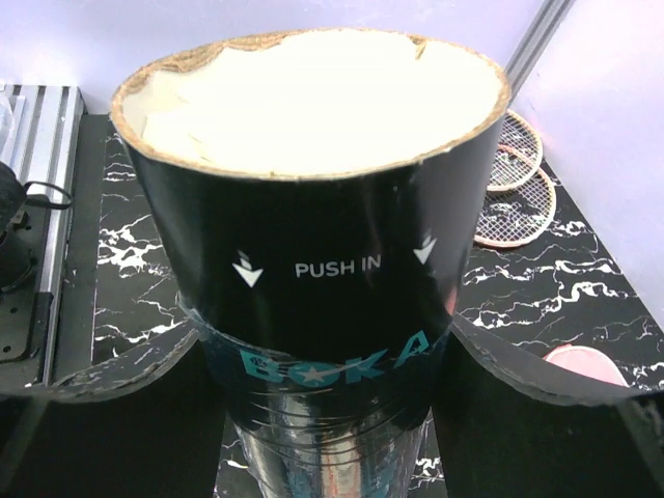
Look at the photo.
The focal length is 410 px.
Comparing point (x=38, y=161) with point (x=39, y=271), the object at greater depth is point (x=38, y=161).
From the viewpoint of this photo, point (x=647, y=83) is 21.1 inches away.
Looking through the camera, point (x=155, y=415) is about 3.0 inches away.
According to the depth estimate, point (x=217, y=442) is 4.6 inches from the camera.
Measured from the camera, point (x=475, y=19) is 25.0 inches away.
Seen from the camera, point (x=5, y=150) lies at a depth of 19.7 inches.
